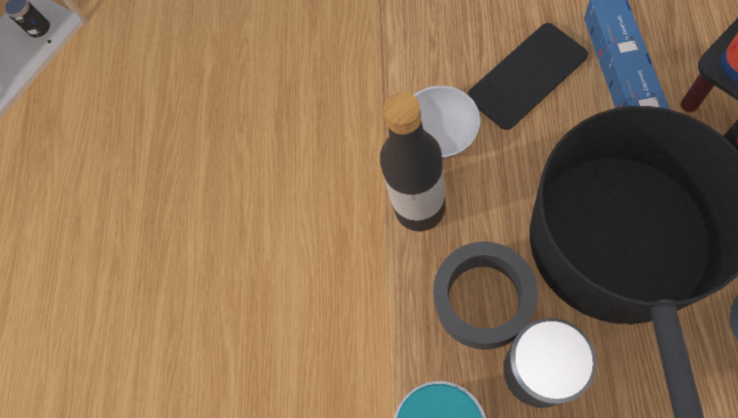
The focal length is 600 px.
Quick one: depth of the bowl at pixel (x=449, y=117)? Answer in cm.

That's 73.4cm.

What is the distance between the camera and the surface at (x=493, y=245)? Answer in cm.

The camera is 62.6cm from the surface at (x=493, y=245).

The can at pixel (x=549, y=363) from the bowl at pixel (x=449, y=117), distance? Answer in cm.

Somewhere around 33.3cm.

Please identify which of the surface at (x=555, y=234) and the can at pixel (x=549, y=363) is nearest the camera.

The can at pixel (x=549, y=363) is closest.

